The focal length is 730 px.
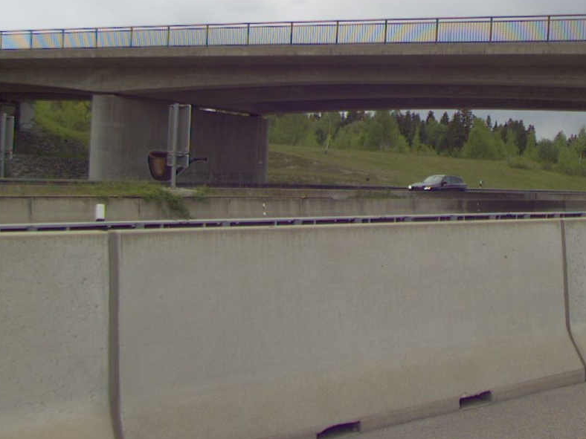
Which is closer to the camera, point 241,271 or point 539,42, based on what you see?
point 241,271

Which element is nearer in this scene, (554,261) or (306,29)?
(554,261)

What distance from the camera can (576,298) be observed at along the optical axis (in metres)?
5.59

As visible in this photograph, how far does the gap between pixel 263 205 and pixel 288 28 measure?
1235 centimetres

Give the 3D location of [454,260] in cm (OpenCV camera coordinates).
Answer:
(110, 27, 494)

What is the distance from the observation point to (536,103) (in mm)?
42526

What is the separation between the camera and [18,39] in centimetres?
4469

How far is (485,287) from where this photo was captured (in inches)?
199

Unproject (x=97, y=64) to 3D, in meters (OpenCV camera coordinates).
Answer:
(-11.58, -8.91, 43.98)

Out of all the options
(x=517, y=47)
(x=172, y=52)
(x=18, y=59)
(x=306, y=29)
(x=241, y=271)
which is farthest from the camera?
(x=18, y=59)

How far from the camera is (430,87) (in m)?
40.3

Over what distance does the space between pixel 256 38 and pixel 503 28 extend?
12.5 metres

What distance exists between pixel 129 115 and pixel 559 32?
25.7 metres

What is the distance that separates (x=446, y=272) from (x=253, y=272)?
4.76 feet

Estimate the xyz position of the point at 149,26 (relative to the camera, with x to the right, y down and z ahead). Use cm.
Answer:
(-783, -1015, 4018)

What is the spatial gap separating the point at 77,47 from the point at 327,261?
41408 millimetres

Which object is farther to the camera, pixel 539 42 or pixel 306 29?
pixel 306 29

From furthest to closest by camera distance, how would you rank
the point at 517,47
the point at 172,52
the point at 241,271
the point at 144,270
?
the point at 172,52 → the point at 517,47 → the point at 241,271 → the point at 144,270

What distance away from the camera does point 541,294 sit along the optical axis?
5334 mm

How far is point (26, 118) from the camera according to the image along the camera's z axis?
63.5 meters

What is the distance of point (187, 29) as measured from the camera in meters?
39.0

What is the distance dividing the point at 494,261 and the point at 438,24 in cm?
2956

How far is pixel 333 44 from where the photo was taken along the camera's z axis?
125 ft
